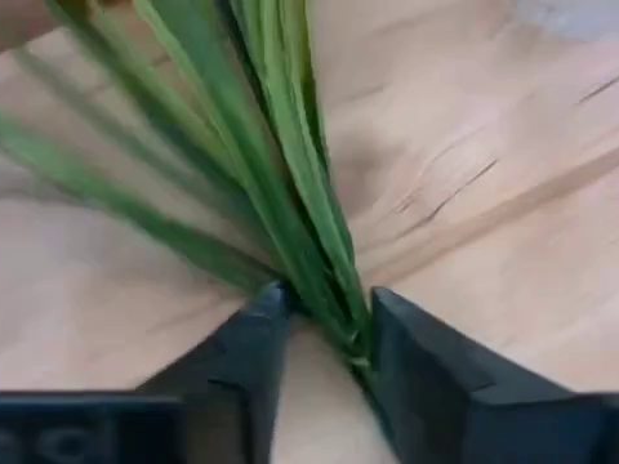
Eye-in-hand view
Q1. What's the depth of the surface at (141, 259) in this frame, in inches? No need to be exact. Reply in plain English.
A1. In camera coordinates, the surface at (141, 259) has a depth of 4 in.

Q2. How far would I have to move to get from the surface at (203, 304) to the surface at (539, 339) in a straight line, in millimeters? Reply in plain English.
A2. The real-world distance between the surface at (203, 304) and the surface at (539, 339) is approximately 80 mm.

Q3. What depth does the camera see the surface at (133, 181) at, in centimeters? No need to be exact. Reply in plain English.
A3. In camera coordinates, the surface at (133, 181) has a depth of 9 cm.

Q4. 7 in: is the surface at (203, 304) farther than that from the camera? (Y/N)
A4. N

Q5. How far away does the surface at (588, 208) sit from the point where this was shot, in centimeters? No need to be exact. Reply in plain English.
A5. Looking through the camera, the surface at (588, 208) is about 10 cm away.

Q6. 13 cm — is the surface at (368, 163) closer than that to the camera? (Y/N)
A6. Y

